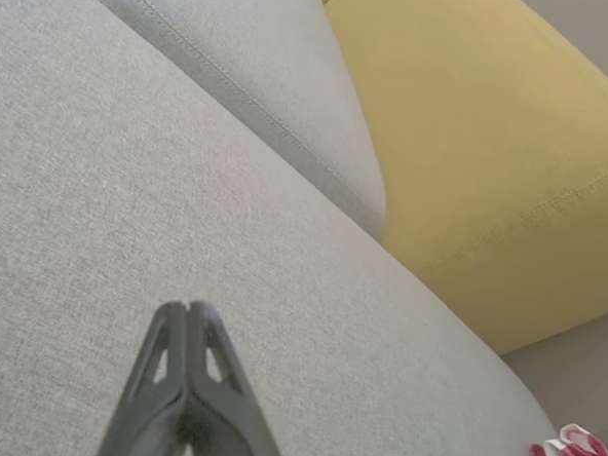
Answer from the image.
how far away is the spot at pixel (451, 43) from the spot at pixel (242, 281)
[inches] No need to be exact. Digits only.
37
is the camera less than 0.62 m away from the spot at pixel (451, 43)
No
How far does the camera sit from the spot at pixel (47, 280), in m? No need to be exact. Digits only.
0.18
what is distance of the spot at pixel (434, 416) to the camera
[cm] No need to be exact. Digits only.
39
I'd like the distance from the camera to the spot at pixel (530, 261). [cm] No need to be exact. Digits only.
80
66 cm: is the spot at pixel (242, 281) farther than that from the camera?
No
